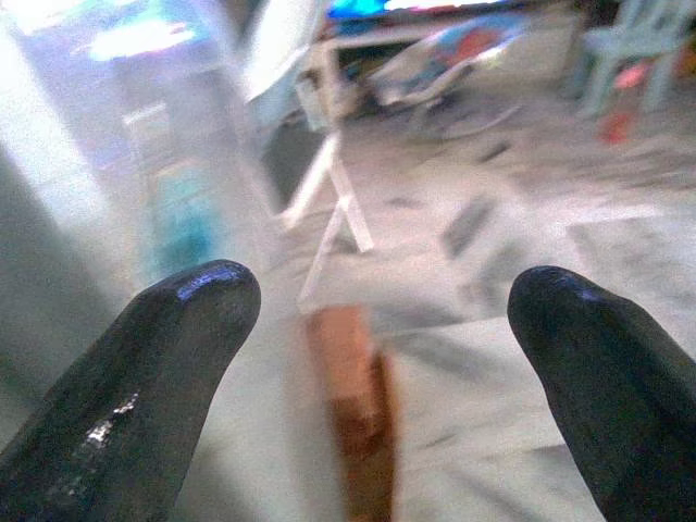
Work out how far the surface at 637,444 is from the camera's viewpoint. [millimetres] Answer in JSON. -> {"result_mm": 64}
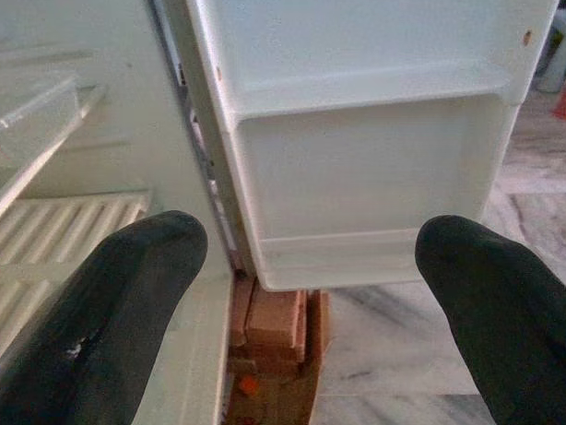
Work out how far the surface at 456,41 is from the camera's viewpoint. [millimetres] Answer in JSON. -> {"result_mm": 423}
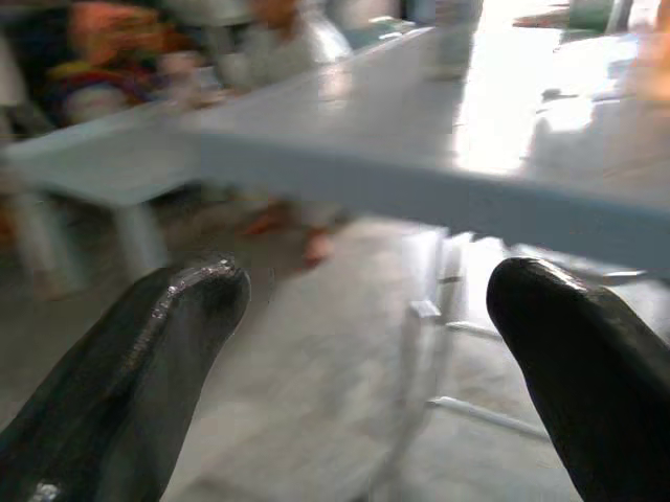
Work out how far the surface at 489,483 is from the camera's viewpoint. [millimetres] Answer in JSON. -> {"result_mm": 843}
